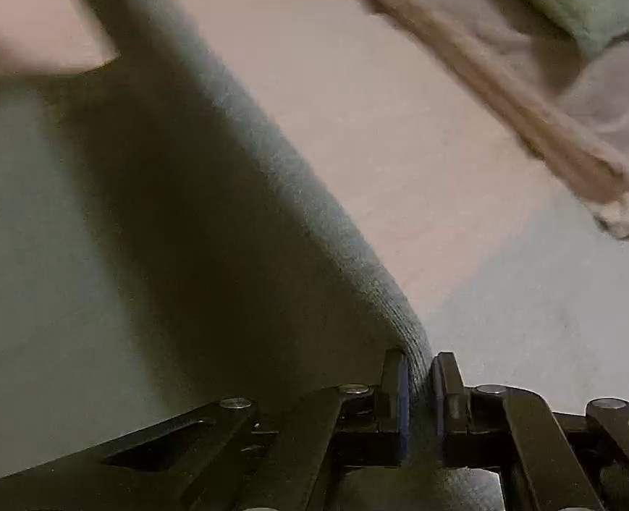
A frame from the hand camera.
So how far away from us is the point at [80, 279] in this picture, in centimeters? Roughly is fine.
I'd estimate 27 centimeters.

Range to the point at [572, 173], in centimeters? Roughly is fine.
Around 57 centimeters.

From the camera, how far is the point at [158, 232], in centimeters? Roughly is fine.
About 28 centimeters.

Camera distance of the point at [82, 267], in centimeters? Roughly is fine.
Around 27 centimeters.

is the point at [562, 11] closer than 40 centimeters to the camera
No

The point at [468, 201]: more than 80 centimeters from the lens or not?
No

